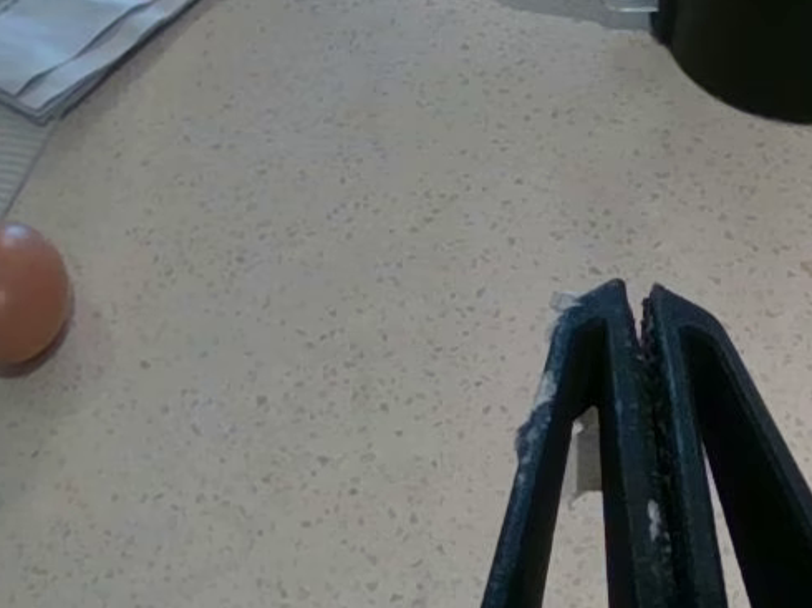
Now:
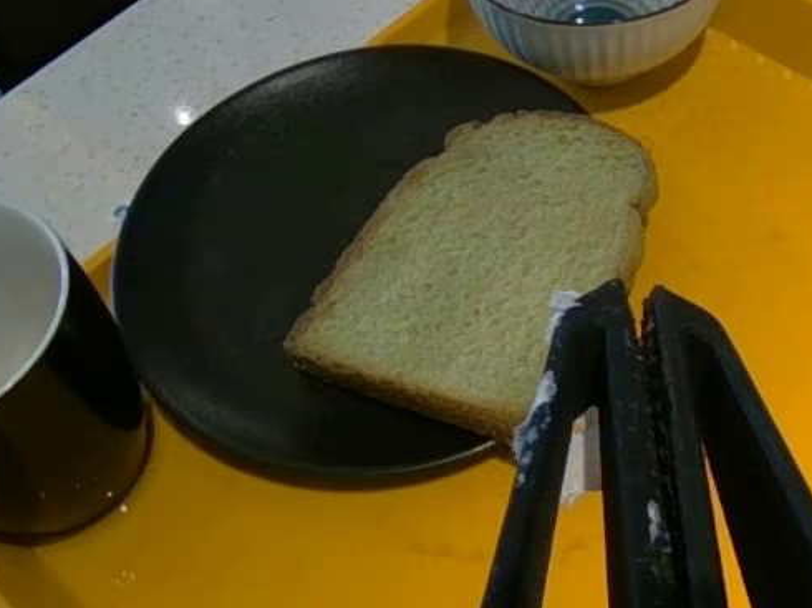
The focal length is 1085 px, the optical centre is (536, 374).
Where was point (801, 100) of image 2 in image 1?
out of view
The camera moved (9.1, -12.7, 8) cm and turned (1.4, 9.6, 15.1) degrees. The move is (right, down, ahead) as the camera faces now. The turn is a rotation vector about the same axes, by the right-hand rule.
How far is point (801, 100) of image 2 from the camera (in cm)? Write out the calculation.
Same point in image 1: out of view, so can't triangulate
Estimated depth ≈ 46.1 cm
